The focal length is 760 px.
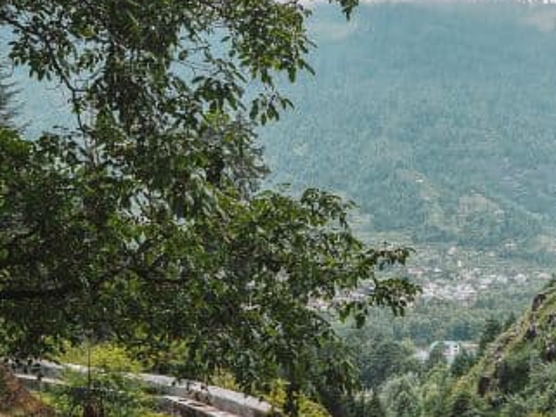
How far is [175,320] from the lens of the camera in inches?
327

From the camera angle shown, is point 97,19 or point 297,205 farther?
point 297,205

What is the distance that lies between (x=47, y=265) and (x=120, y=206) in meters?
1.14

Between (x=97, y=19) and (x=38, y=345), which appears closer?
(x=97, y=19)

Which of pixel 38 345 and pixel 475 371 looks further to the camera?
pixel 475 371

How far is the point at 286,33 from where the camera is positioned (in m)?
8.79

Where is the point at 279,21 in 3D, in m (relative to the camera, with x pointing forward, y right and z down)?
(8.99, 0.00, -2.19)

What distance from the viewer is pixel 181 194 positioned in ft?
22.2

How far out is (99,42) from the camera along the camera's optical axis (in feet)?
26.2

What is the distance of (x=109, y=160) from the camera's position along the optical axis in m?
8.53

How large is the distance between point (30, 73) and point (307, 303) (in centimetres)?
396

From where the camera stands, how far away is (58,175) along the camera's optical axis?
27.6 feet

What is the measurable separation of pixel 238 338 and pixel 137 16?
3.43 meters

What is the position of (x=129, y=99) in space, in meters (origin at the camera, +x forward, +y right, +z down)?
(7.23, -1.44, -1.05)

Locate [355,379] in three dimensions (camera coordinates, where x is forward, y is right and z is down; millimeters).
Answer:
(8561, 864, 1934)

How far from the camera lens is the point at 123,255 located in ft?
28.2

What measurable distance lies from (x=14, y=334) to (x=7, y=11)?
3918 mm

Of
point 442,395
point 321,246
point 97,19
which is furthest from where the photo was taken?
point 442,395

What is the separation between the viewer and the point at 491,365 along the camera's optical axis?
6981 cm

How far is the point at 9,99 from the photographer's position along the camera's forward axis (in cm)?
3588

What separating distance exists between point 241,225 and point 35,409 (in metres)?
3.24

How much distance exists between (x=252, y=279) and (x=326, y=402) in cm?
2038

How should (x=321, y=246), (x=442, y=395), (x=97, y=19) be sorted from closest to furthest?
(x=97, y=19), (x=321, y=246), (x=442, y=395)
